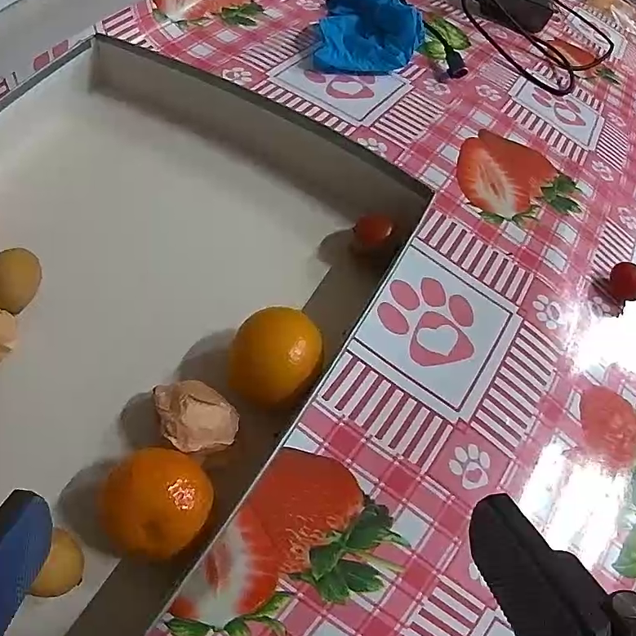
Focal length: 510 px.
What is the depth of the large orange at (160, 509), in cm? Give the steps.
Actual size ~ 3.3 cm
Edge pixels: (121, 460), (189, 544)
Size in the image = sqrt((189 - 121)**2 + (544 - 460)**2) = 108 px
Depth = focal length * actual size / size in the image = 510 * 3.3 / 108 = 15.6 cm
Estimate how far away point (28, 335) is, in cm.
19.6
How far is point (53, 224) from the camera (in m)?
0.22
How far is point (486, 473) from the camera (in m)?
0.19
